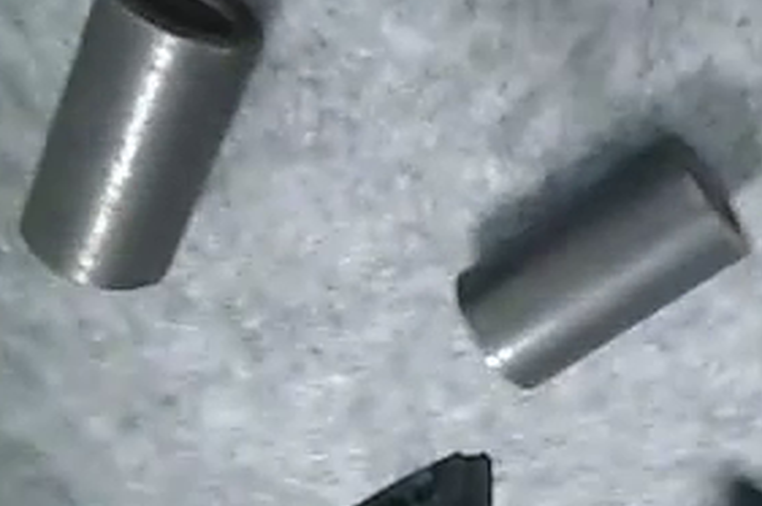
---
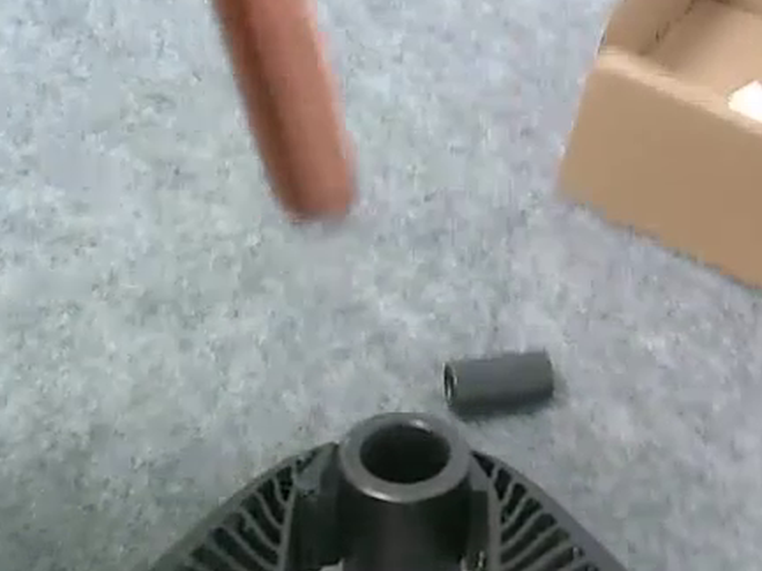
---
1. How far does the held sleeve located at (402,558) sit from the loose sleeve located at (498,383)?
14.1cm
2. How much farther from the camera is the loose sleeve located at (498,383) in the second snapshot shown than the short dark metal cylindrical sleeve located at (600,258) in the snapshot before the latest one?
9.7cm
